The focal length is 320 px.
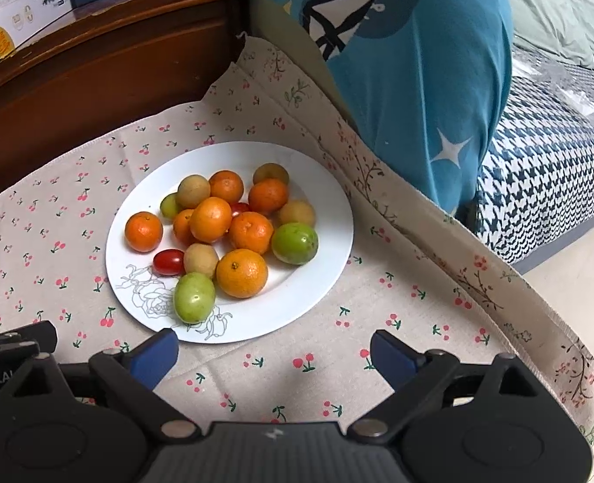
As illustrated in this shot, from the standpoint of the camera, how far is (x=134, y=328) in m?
0.211

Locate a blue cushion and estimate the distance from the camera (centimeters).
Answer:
(409, 71), 14.8 centimeters

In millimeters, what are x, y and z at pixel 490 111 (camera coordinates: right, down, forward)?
(113, -76, 154)

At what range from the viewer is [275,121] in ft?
1.036

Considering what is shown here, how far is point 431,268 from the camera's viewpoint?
8.49 inches

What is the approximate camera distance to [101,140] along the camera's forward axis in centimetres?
34.3

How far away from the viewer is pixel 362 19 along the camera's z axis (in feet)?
0.523

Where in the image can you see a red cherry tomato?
[169, 262]

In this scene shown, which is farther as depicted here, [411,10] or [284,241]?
[284,241]

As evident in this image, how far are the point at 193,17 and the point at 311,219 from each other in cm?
28.6

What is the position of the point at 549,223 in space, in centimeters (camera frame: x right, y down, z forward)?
(37.1, -3.1, 37.0)

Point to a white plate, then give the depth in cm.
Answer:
(322, 267), 22.8 cm

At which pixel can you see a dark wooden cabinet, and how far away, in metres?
(82, 76), 0.292 metres

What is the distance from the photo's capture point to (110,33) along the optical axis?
0.270m

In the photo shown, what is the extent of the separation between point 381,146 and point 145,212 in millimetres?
183

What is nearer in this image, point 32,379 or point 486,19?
point 32,379

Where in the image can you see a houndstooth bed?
(554, 173)

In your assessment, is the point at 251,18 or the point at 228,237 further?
the point at 251,18

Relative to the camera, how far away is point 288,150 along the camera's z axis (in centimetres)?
30.3

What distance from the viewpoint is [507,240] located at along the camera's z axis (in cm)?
33.2

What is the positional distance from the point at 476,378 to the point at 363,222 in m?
0.182
